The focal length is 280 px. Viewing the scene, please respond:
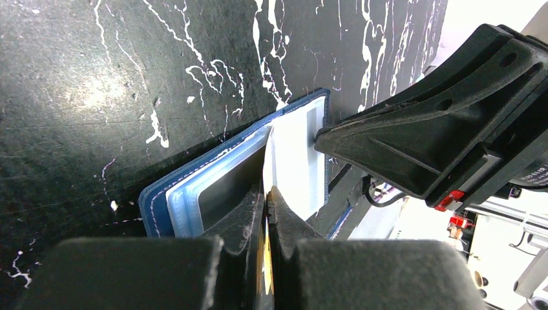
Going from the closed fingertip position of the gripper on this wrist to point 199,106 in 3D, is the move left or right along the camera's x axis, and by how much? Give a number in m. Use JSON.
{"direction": "left", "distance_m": 0.028}

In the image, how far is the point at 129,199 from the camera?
106 millimetres

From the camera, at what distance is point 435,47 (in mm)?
521

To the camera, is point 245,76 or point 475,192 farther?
point 475,192

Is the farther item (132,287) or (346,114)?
(346,114)

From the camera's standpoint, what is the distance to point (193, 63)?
0.112 meters

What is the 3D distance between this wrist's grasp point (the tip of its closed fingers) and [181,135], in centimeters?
5.4

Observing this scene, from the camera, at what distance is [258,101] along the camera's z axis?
15.2 cm

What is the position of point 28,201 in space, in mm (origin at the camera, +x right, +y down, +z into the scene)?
(-70, 13, 81)

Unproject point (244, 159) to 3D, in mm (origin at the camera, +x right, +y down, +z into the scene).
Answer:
(-12, 1, 139)

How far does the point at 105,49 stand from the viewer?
8.6 centimetres

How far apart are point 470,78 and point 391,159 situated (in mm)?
65

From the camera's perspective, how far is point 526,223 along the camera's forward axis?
1.994 feet

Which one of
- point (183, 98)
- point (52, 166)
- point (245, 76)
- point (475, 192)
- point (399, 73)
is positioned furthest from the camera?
point (399, 73)

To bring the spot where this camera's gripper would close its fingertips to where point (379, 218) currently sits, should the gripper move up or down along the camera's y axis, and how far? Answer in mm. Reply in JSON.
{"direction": "down", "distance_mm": 99}

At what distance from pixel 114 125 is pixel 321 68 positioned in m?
0.146

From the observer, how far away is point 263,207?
12.7 centimetres

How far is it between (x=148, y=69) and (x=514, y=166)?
186 millimetres

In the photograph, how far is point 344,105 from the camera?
0.250 m

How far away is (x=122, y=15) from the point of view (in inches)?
3.41

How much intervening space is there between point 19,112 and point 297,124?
14.0cm

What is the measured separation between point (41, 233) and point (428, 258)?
0.105 m

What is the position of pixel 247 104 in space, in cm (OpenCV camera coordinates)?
(-1.1, -2.7, 14.5)

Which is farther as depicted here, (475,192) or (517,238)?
(517,238)

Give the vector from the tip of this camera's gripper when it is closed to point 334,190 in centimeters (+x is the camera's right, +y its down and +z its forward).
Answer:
(7.1, 1.6, 14.4)

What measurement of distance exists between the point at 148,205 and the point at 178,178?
0.59 inches

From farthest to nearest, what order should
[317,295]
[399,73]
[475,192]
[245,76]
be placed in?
[399,73] > [475,192] > [245,76] > [317,295]
